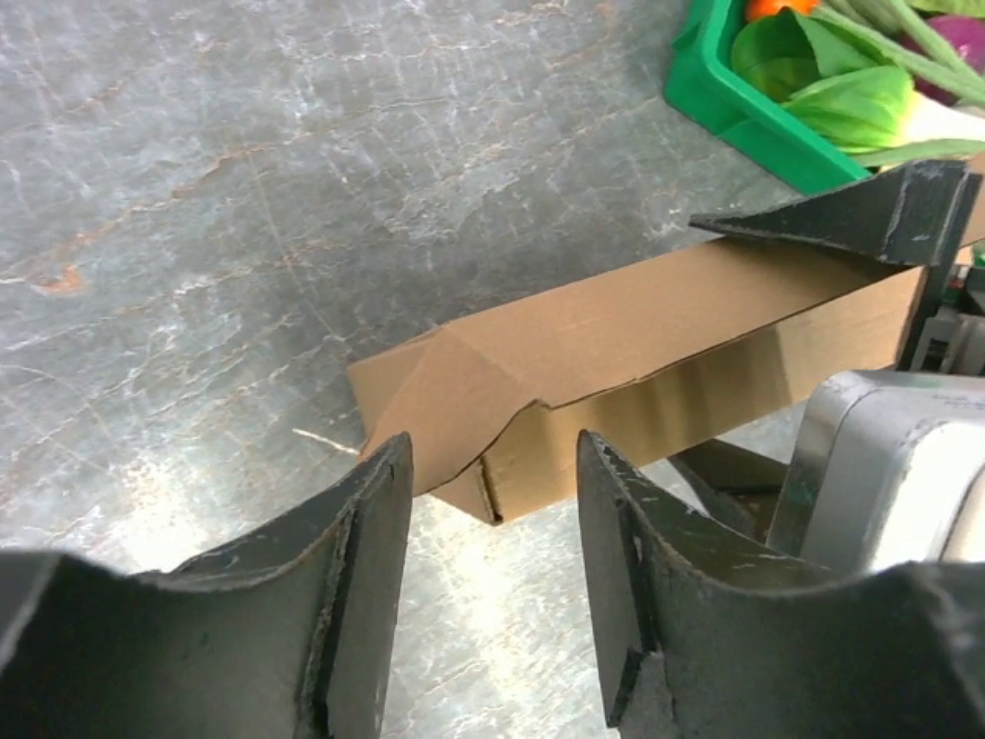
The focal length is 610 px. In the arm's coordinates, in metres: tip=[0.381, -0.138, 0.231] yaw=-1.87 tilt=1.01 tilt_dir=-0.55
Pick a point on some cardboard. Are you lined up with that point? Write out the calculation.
Cardboard: at (662, 353)
Going straight down, the gripper lands at: (484, 449)
Error right in the image ≈ 0.052 m
Error up in the image ≈ 0.026 m
Image right, in the arm's axes = (cos(yaw), sin(yaw)) = (cos(-1.87), sin(-1.87)) = (-0.295, -0.956)
Image up, in the arm's axes = (-sin(yaw), cos(yaw)) = (0.956, -0.295)
Move = error right · image right + error up · image up = 0.052 · (-0.295, -0.956) + 0.026 · (0.956, -0.295) = (0.010, -0.057) m
Goal = tip + move = (0.381, -0.138) + (0.010, -0.057) = (0.391, -0.195) m
Distance to move = √(0.010² + (-0.057)²) = 0.058 m
Lined up (within 0.02 m)? 0.058 ≥ 0.02, so no
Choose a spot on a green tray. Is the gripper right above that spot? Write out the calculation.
Green tray: at (702, 88)
Going straight down, the gripper lands at: (484, 449)
Error right in the image ≈ 0.226 m
Error up in the image ≈ 0.239 m
Image right, in the arm's axes = (cos(yaw), sin(yaw)) = (cos(-1.87), sin(-1.87)) = (-0.295, -0.956)
Image up, in the arm's axes = (-sin(yaw), cos(yaw)) = (0.956, -0.295)
Move = error right · image right + error up · image up = 0.226 · (-0.295, -0.956) + 0.239 · (0.956, -0.295) = (0.162, -0.287) m
Goal = tip + move = (0.381, -0.138) + (0.162, -0.287) = (0.543, -0.425) m
Distance to move = √(0.162² + (-0.287)²) = 0.330 m
Lined up (within 0.02 m)? 0.330 ≥ 0.02, so no
